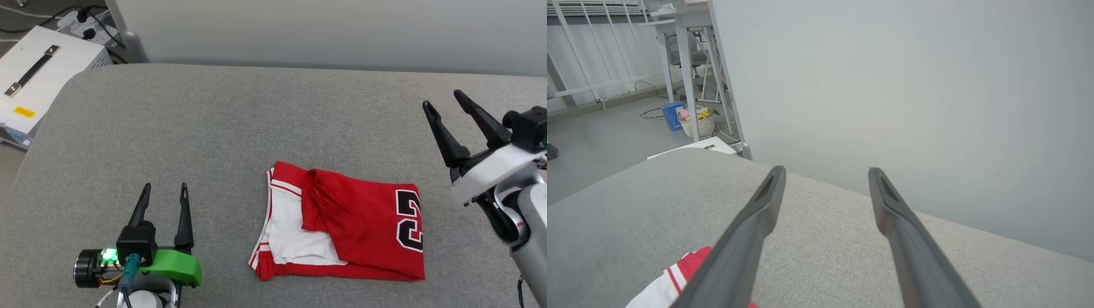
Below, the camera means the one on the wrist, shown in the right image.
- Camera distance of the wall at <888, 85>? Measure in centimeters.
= 48.4
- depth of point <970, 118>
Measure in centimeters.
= 42.9
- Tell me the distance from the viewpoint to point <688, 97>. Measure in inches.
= 47.4
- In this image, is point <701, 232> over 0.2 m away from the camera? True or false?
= True
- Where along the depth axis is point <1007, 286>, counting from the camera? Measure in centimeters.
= 25.9
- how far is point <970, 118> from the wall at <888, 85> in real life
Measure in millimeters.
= 182
